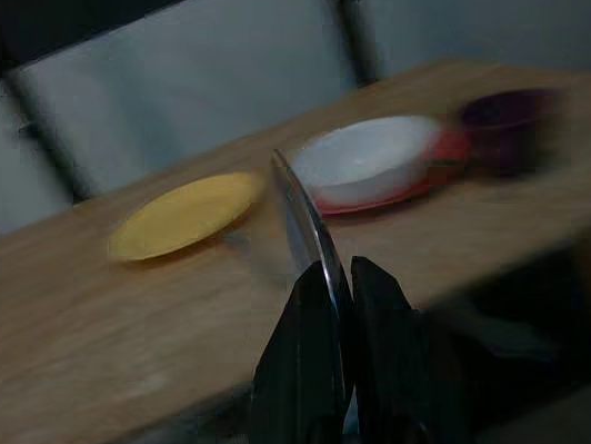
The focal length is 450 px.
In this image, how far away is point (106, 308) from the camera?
1.501 ft

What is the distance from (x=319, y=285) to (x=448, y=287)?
0.875 feet

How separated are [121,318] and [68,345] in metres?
0.053

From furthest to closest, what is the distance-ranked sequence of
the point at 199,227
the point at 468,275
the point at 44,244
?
the point at 44,244, the point at 199,227, the point at 468,275

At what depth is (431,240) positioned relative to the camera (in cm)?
37.8

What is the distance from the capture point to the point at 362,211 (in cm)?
44.2

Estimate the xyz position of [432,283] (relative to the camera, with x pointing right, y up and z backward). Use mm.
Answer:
(102, -45, -337)

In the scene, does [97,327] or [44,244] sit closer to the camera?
[97,327]

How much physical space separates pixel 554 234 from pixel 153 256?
388 millimetres

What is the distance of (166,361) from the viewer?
36.2 centimetres

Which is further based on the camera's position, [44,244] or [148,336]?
[44,244]

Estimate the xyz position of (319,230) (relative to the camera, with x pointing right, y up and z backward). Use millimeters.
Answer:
(6, -2, -107)

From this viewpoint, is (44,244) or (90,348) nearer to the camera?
(90,348)

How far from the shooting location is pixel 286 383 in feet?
0.229

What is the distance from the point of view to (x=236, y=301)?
0.397 meters

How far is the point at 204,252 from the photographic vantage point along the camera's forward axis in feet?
1.624

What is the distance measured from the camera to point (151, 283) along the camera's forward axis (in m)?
0.472

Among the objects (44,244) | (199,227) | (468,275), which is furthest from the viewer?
(44,244)

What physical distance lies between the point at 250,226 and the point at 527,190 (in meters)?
0.279

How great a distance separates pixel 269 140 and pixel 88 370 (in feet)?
1.623

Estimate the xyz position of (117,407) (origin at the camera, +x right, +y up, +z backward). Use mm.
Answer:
(-133, -138, -335)

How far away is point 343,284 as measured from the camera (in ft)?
0.313

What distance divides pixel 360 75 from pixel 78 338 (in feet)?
2.271
